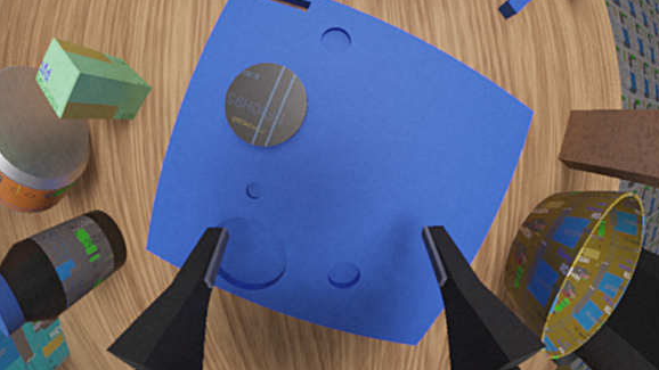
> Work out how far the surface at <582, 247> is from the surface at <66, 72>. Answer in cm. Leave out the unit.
24
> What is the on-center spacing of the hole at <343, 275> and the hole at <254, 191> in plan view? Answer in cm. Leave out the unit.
6
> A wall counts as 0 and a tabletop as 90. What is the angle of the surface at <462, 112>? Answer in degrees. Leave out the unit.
90
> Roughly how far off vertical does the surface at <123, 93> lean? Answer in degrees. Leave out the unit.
0
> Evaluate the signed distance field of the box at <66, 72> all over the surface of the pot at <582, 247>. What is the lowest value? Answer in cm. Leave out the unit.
23
